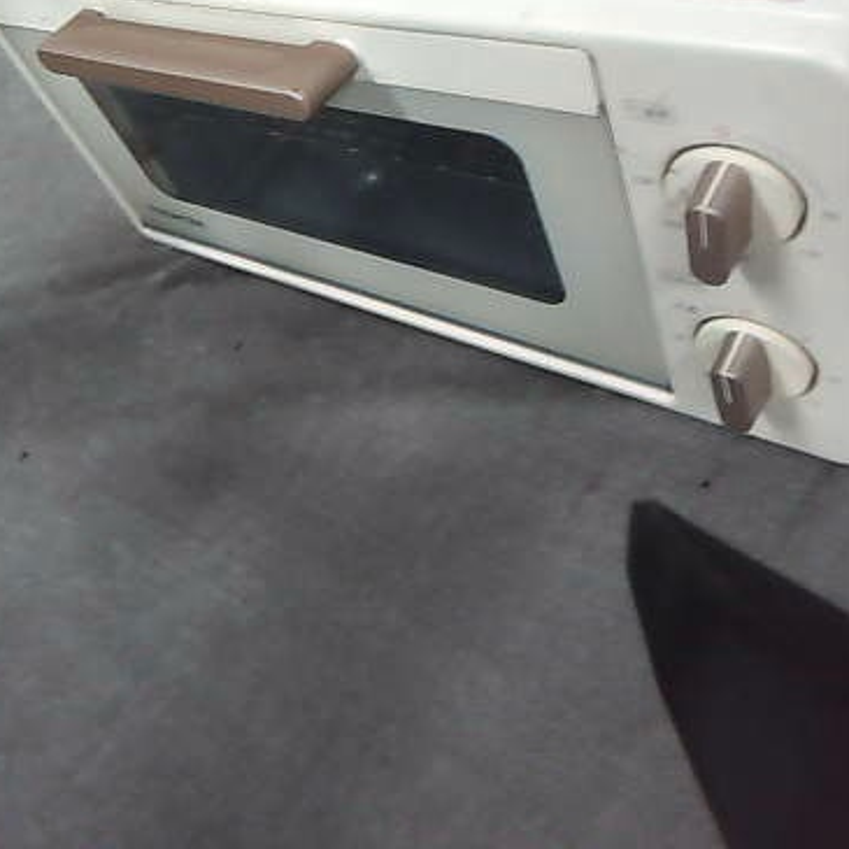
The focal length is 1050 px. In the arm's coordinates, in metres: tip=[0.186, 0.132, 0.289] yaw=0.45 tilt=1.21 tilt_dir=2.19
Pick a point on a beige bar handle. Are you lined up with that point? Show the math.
Beige bar handle: pixel (277, 80)
Where the gripper would land, going straight down: below the image
Error right in the image: about -0.031 m
Error up in the image: about 0.211 m
Image right, in the arm's axes = (cos(yaw), sin(yaw)) = (cos(0.45), sin(0.45)) = (0.900, 0.435)
Image up, in the arm's axes = (-sin(yaw), cos(yaw)) = (-0.435, 0.900)
Move = error right * image right + error up * image up = -0.031 * (0.900, 0.435) + 0.211 * (-0.435, 0.900) = (-0.120, 0.176) m
New position = tip + move = (0.186, 0.132) + (-0.120, 0.176) = (0.066, 0.308) m
Length of the move = sqrt((-0.120)^2 + 0.176^2) = 0.213 m
Lined up (within 0.02 m)? 0.213 >= 0.02, so no
